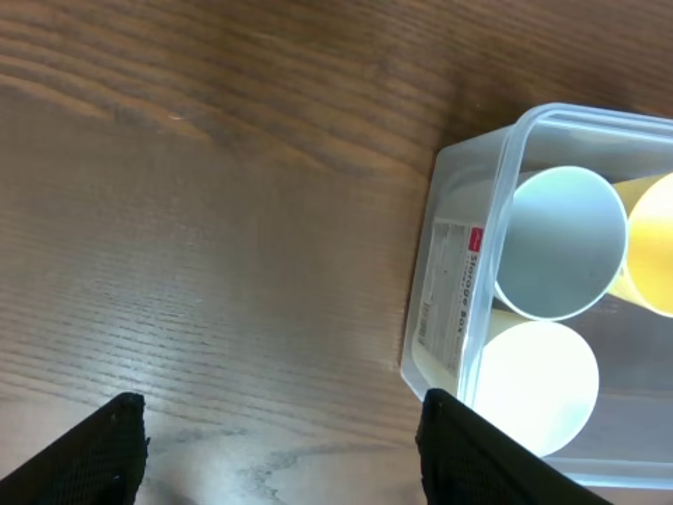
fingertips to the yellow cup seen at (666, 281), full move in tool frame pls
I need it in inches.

right: 8.3 inches / down: 1.9 inches / forward: 5.5 inches

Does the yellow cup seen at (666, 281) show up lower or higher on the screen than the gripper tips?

higher

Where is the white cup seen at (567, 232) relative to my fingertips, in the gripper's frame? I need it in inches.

right: 6.5 inches / down: 1.2 inches / forward: 6.5 inches

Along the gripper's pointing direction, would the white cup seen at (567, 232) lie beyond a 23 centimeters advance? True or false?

false

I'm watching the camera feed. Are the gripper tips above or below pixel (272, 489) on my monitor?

above

